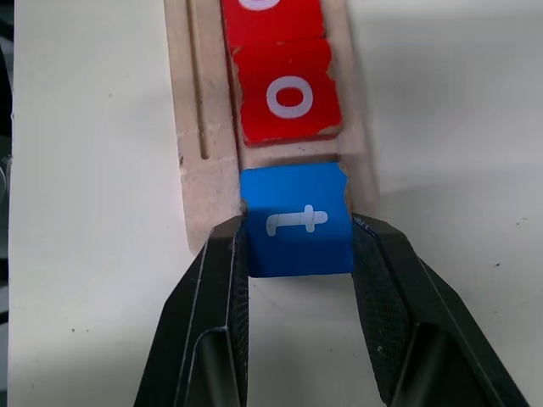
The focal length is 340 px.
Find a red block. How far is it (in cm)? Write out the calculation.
Pixel: (291, 103)
Edge pixels: (282, 44), (293, 140)
Span in the image = sqrt((293 - 282)^2 + (140 - 44)^2) = 97 px
Actual span: about 3.2 cm
Depth = focal length * actual span / span in the image = 340 * 3.2 / 97 = 11.2 cm
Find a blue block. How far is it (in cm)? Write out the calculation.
Pixel: (299, 226)
Edge pixels: (293, 165), (301, 275)
Span in the image = sqrt((301 - 293)^2 + (275 - 165)^2) = 110 px
Actual span: about 3.1 cm
Depth = focal length * actual span / span in the image = 340 * 3.1 / 110 = 9.6 cm
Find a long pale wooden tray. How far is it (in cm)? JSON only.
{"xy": [212, 157], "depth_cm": 11.2}
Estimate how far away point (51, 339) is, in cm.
11.2
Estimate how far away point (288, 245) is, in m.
0.093
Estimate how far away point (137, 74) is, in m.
0.118
